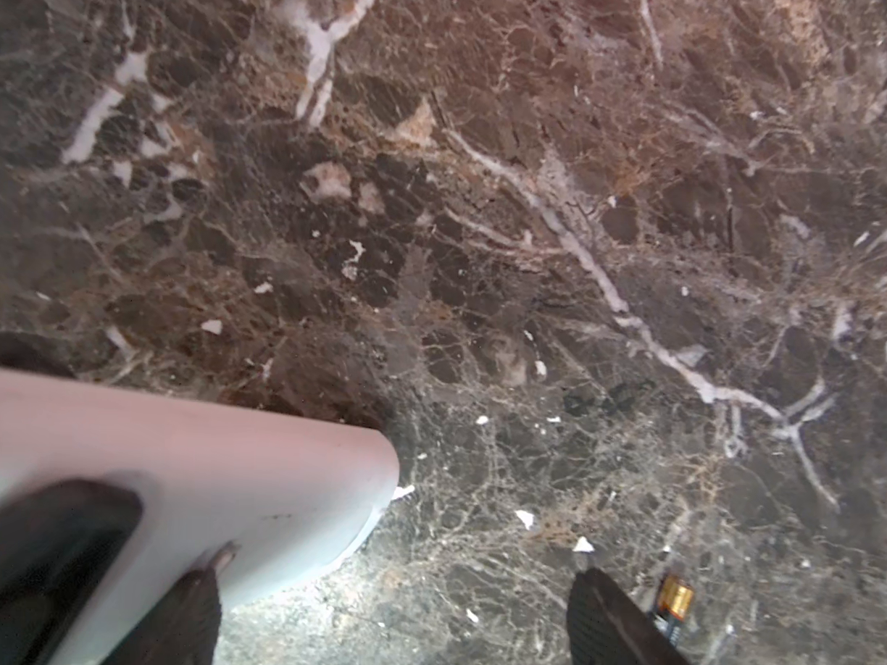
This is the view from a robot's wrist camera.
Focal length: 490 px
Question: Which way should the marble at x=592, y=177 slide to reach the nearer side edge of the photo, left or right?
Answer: Right

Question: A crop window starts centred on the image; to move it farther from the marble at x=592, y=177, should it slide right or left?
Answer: Left

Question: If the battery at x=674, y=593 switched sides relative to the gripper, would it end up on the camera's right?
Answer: No

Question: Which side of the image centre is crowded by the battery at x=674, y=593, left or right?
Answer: Right

